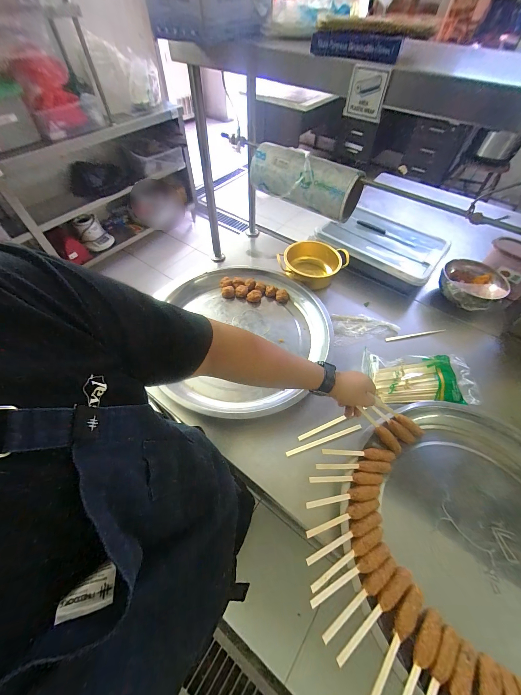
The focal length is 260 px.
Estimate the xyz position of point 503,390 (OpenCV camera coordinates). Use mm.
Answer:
(636, 113, 675)

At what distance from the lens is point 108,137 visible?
175.2 cm

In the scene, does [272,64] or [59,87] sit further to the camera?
[59,87]

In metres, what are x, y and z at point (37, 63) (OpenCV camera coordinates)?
(-1.195, -1.520, 1.381)

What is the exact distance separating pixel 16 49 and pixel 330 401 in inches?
90.90

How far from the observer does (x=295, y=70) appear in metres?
0.425

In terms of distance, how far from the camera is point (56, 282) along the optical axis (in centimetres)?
20.1

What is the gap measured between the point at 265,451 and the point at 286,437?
0.054 m

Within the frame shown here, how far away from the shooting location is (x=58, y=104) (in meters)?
1.542

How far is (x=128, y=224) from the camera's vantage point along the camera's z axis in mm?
2207

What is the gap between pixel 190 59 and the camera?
1.646ft

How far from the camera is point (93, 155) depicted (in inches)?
72.33

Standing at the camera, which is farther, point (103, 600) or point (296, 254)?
point (296, 254)

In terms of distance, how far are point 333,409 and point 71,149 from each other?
237.5cm

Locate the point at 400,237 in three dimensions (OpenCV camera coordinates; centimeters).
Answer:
(49.4, -38.6, 90.9)

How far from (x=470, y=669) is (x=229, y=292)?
2.797ft

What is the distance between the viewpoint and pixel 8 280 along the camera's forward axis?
17.9 cm

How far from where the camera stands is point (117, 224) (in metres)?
2.189

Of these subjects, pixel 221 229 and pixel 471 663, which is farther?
pixel 221 229

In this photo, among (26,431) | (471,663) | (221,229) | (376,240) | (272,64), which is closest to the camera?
(26,431)

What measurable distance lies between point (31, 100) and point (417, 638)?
8.873 ft

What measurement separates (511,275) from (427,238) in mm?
268

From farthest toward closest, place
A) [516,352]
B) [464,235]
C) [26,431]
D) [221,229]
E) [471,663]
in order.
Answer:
[221,229]
[464,235]
[516,352]
[471,663]
[26,431]
